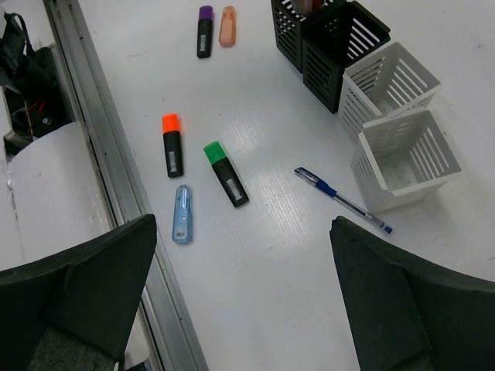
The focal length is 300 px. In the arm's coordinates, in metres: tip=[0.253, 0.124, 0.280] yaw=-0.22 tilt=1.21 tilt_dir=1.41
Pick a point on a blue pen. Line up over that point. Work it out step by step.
Blue pen: at (299, 171)
Where the gripper would land: (280, 264)
Error right in the image ~ 0.030 m
Error up in the image ~ 0.127 m
Image right, in the arm's axes = (cos(yaw), sin(yaw)) = (cos(-0.22), sin(-0.22)) = (0.976, -0.218)
Image up, in the arm's axes = (-sin(yaw), cos(yaw)) = (0.218, 0.976)
Move = error right * image right + error up * image up = 0.030 * (0.976, -0.218) + 0.127 * (0.218, 0.976) = (0.057, 0.117) m
New position = tip + move = (0.253, 0.124) + (0.057, 0.117) = (0.310, 0.241) m
Length of the move = sqrt(0.057**2 + 0.117**2) = 0.130 m
Lined up before moving (within 0.02 m)? 0.130 >= 0.02, so no
